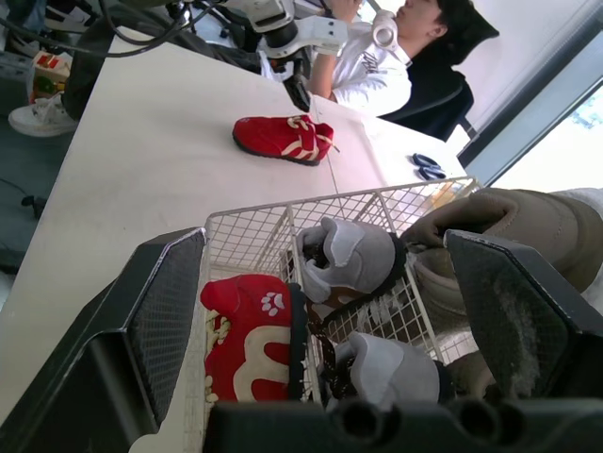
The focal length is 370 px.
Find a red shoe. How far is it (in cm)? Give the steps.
Position in the image: (292, 139)
Edge pixels: (235, 126), (332, 145)
Apparent size = √((332 - 235)² + (145 - 126)²) = 99 px
Actual size ≈ 16.2 cm
Distance from the camera = focal length × actual size / apparent size = 370 × 16.2 / 99 = 60.5 cm
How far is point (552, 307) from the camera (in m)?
0.063
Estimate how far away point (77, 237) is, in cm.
37.9
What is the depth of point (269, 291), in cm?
25.1
